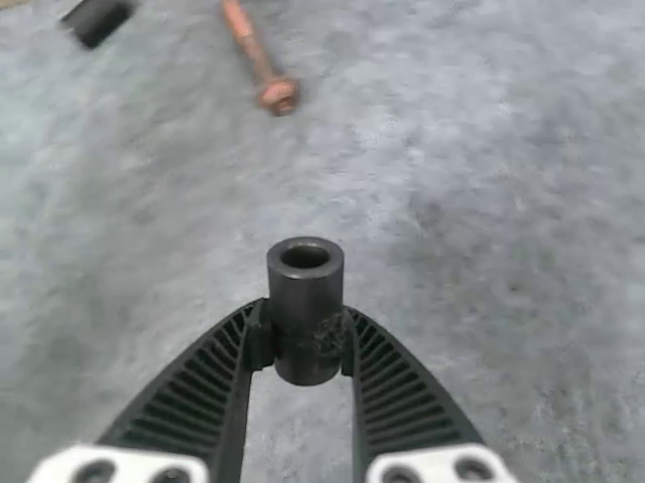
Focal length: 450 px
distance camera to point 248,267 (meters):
0.215
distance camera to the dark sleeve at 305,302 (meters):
0.111
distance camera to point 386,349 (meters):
0.110
